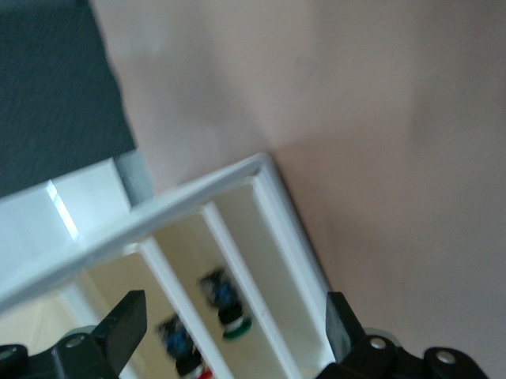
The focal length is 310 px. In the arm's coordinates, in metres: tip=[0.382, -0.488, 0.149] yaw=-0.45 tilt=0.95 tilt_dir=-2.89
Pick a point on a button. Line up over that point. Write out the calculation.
Button: at (180, 347)
Where the gripper would land: (383, 188)
Gap right in the image ~ -0.098 m
Gap up in the image ~ -0.174 m
Image right, in the arm's axes = (cos(yaw), sin(yaw)) = (cos(-0.45), sin(-0.45)) = (0.900, -0.435)
Image up, in the arm's axes = (-sin(yaw), cos(yaw)) = (0.435, 0.900)
Move = gap right * image right + gap up * image up = -0.098 * (0.900, -0.435) + (-0.174) * (0.435, 0.900) = (-0.164, -0.114) m
New position = tip + move = (0.382, -0.488) + (-0.164, -0.114) = (0.218, -0.602) m
Distance to move = sqrt((-0.164)**2 + (-0.114)**2) = 0.200 m
Lined up already (within 0.02 m)? 0.200 >= 0.02, so no
